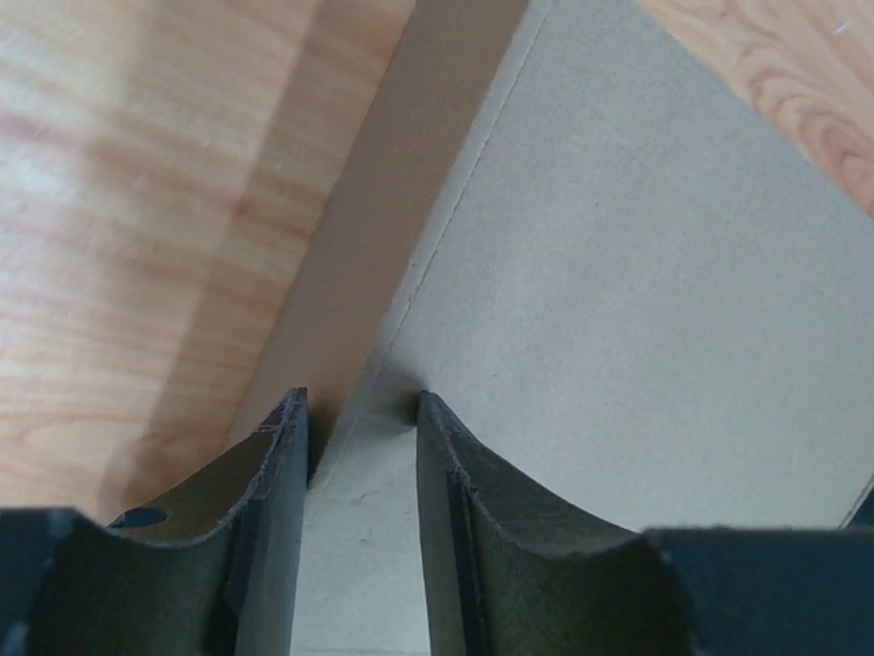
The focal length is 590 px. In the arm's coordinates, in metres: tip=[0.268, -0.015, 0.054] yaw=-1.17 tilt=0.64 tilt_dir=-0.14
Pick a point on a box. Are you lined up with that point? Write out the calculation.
Box: at (626, 274)
Where the gripper would land if it went straight down: (362, 402)
Error right in the picture ≈ 0.074 m
Error up in the picture ≈ 0.029 m
Picture right, in the arm's axes = (cos(yaw), sin(yaw)) = (cos(-1.17), sin(-1.17)) = (0.390, -0.921)
Picture up, in the arm's axes = (-sin(yaw), cos(yaw)) = (0.921, 0.390)
Move = error right × picture right + error up × picture up = 0.074 × (0.390, -0.921) + 0.029 × (0.921, 0.390) = (0.056, -0.057) m
New position = tip + move = (0.268, -0.015) + (0.056, -0.057) = (0.324, -0.072) m
Length of the move = √(0.056² + (-0.057)²) = 0.080 m
Lined up (within 0.02 m)? 0.080 ≥ 0.02, so no
